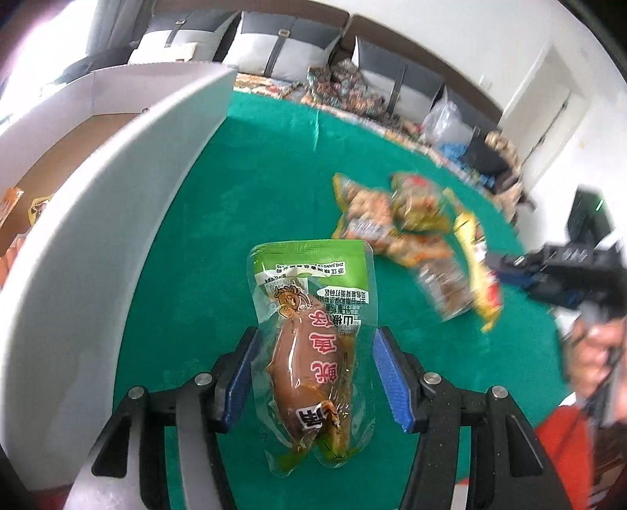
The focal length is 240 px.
Prompt: Is the surface at column 415, row 171 nearer to the point the photo was taken from than the green cloth at column 251, row 165?
Response: No

Prompt: Is the surface at column 281, row 454 nearer to the point the photo was taken from than the patterned rug at column 353, row 90?
Response: Yes

Prompt: Is the surface at column 272, row 71 nearer to the point the photo was taken from than the surface at column 193, row 190?
Response: No

Prompt: Is the surface at column 309, row 83 nearer to the point the photo was taken from than the surface at column 282, row 301?
Response: No

Prompt: How far from the camera would you say the surface at column 160, row 257 is (centimetres)?
Response: Roughly 15.5 centimeters

